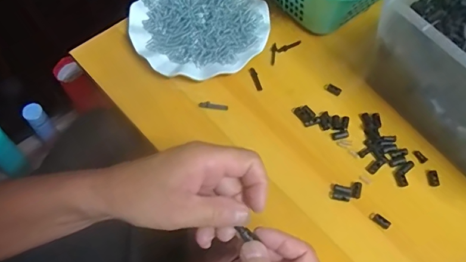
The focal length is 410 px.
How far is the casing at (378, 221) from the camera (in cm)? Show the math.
Endpoints: (371, 213), (389, 227)
Real size ≈ 2.5 cm
Size in the image = √((389 - 371)² + (227 - 213)²) = 23 px
Depth = focal length × real size / size in the image = 410 × 2.5 / 23 = 44.6 cm
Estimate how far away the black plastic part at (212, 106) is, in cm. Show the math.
Endpoints: (198, 104), (228, 107)
Real size ≈ 3.8 cm
Size in the image = √((228 - 198)² + (107 - 104)²) = 30 px
Depth = focal length × real size / size in the image = 410 × 3.8 / 30 = 51.9 cm
